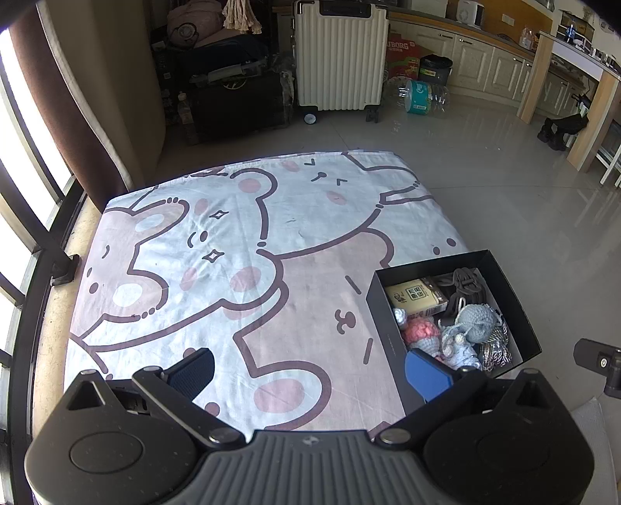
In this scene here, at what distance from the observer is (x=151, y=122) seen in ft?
2.583

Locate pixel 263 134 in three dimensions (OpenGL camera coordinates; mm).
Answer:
(-181, 587, -1024)

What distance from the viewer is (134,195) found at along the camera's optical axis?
1.861 feet

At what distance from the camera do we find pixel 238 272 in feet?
1.452

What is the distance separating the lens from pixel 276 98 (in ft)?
3.040

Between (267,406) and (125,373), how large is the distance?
223 mm

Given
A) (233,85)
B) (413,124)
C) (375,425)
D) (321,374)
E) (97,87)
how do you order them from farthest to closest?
(413,124) → (233,85) → (97,87) → (321,374) → (375,425)

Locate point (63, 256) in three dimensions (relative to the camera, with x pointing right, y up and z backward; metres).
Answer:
(-0.586, 0.064, -0.502)

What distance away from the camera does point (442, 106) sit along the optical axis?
1116 millimetres

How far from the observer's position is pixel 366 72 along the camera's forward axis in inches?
35.89

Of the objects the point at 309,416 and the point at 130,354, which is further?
the point at 130,354

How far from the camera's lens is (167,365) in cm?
36.0

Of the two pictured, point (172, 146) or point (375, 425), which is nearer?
point (375, 425)

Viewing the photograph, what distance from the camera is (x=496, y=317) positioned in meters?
0.329

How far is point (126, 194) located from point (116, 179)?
4.8cm

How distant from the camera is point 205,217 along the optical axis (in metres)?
0.517

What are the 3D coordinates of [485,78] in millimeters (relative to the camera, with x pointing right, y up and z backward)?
(1235, 1440, -1356)

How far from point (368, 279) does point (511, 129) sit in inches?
64.62

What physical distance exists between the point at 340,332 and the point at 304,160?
1.326 ft

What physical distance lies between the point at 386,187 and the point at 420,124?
2.773 ft

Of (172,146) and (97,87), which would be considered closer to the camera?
(97,87)

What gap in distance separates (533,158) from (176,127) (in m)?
1.734

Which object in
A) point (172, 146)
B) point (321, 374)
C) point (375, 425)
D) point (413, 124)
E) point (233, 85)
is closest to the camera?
point (375, 425)
